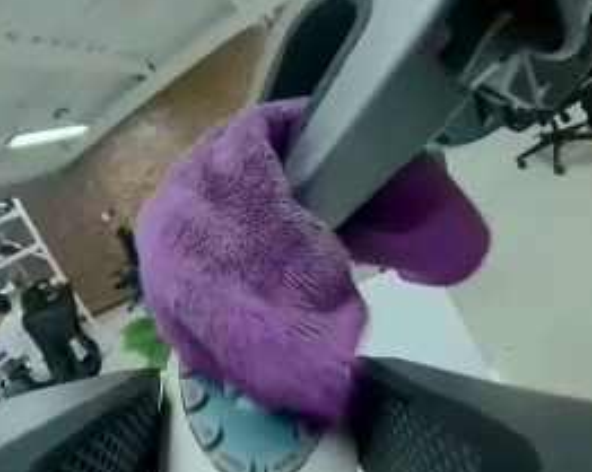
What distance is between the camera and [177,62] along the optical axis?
3969 millimetres

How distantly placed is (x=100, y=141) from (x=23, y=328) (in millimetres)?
3391

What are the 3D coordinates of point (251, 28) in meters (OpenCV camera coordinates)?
(-0.524, -2.642, 3.848)

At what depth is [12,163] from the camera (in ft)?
11.543

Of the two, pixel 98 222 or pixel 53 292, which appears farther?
pixel 98 222

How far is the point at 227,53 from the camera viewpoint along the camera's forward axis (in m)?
3.965

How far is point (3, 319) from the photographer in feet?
6.611

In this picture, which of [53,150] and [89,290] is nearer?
[53,150]

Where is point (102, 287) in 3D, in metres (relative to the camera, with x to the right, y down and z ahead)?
(-3.204, 0.940, 5.232)

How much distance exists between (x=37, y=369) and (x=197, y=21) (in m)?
4.235

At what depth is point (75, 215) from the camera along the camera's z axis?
15.936 ft

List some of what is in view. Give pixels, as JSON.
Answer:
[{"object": "cloth", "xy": [251, 265]}]

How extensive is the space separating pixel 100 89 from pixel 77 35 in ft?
4.938

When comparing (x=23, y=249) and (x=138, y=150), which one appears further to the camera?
(x=138, y=150)

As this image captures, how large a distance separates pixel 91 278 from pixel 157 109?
3.084 m

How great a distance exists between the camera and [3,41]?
184.1cm

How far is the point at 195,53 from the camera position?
391.3 centimetres

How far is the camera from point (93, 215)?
4.839 metres
